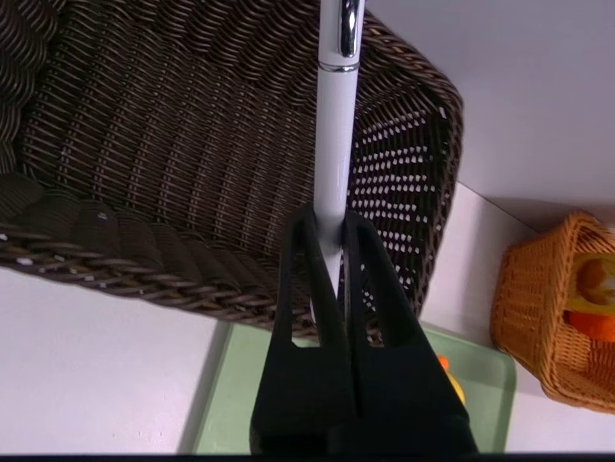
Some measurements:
Is it the white pen at (334, 140) or pixel (368, 409) that's closer to the camera?
A: the white pen at (334, 140)
B: pixel (368, 409)
Answer: B
Is it pixel (275, 420) or pixel (238, 99) that's closer to the camera?
A: pixel (275, 420)
B: pixel (238, 99)
Answer: A
Is it pixel (34, 110) or pixel (478, 173) that's closer to the camera?
A: pixel (34, 110)
B: pixel (478, 173)
Answer: A
